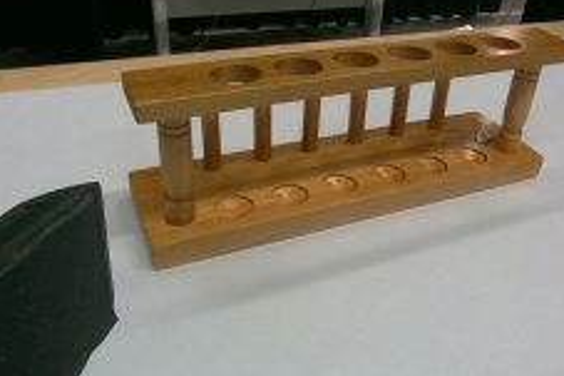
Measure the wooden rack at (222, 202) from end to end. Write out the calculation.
Physical size ≈ 23.1 cm
Edges: (133, 172), (529, 101)
Size in pixels = √((529 - 133)² + (172 - 101)²) = 402 px
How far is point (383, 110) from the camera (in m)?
0.410
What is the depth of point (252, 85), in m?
0.228
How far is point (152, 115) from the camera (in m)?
0.212
